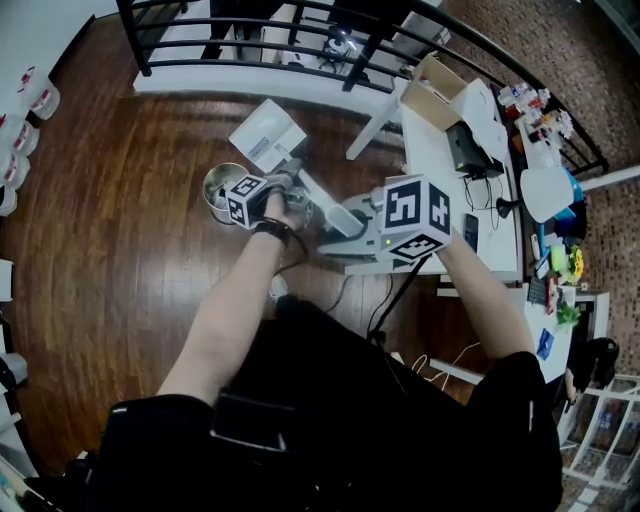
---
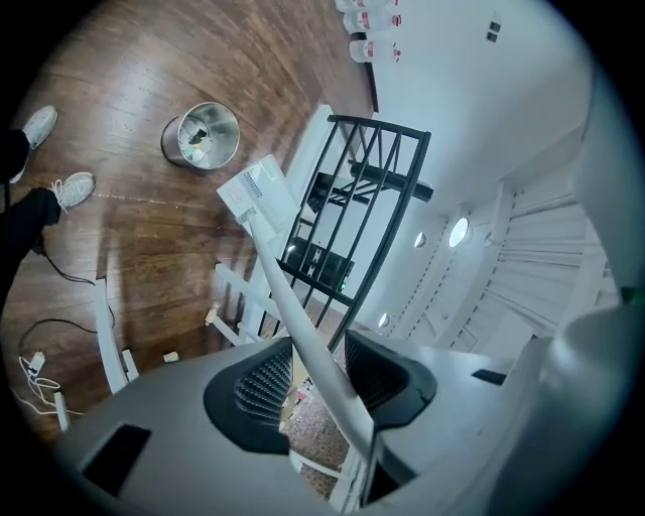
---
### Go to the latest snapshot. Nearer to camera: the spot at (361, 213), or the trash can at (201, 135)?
trash can at (201, 135)

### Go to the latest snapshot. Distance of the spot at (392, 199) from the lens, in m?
4.81

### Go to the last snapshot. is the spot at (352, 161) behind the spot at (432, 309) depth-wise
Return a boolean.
false

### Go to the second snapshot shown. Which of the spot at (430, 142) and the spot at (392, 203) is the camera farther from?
spot at (392, 203)

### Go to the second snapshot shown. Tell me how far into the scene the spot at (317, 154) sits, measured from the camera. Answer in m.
1.21

